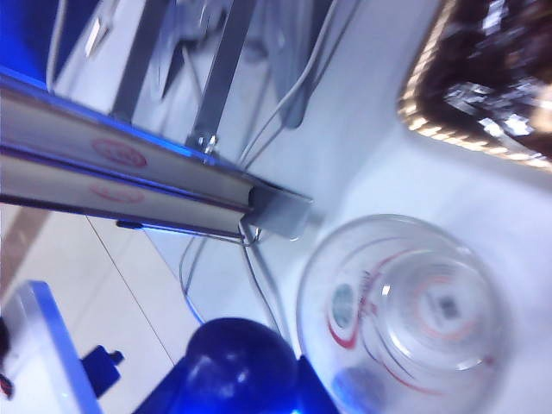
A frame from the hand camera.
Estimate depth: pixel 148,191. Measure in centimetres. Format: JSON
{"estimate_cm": 21.1}
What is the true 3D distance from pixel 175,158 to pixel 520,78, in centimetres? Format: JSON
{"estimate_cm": 18.3}
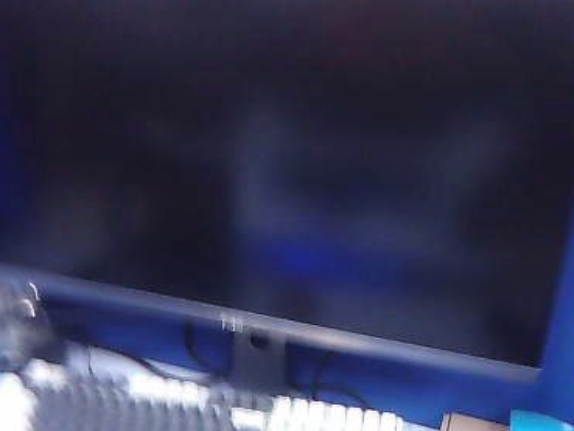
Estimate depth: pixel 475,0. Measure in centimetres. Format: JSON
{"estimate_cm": 56.5}
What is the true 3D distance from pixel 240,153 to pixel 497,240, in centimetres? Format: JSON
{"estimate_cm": 24.9}
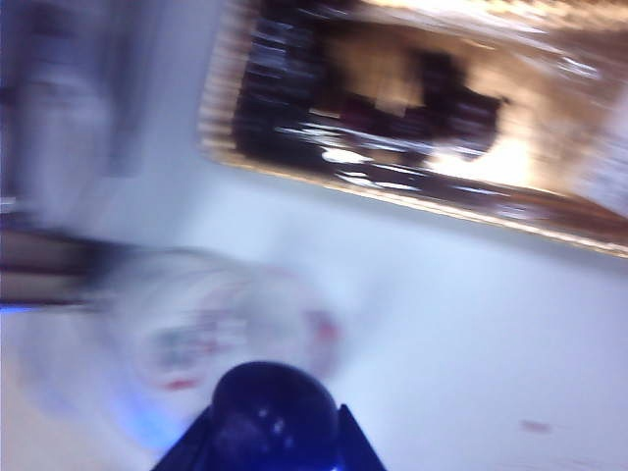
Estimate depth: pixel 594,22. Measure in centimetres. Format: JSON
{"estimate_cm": 20.3}
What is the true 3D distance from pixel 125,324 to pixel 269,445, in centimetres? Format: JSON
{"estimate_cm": 24.5}
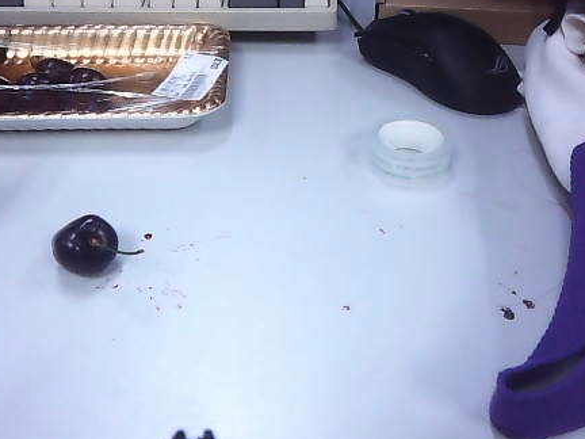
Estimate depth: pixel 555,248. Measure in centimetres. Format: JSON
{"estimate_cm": 31.7}
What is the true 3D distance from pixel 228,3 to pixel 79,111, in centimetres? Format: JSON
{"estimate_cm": 16.8}
